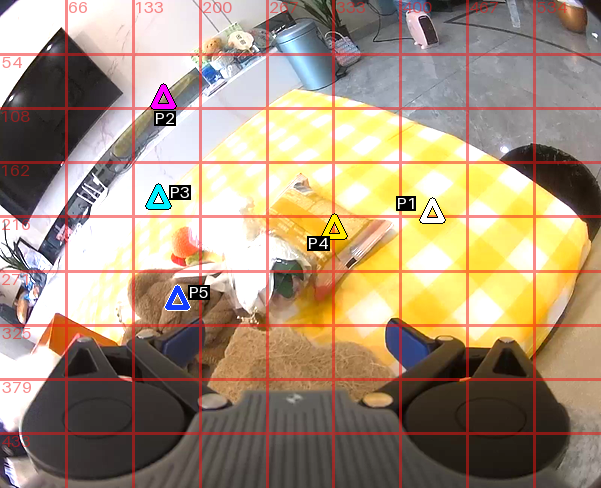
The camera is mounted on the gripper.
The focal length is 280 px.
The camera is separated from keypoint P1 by 22.4 centimeters.
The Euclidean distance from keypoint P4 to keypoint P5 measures 14.3 centimeters.
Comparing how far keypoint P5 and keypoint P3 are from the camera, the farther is keypoint P3.
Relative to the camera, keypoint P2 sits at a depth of 139.1 centimeters.
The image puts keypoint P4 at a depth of 23.2 centimeters.
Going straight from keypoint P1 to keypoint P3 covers 163.8 centimeters.
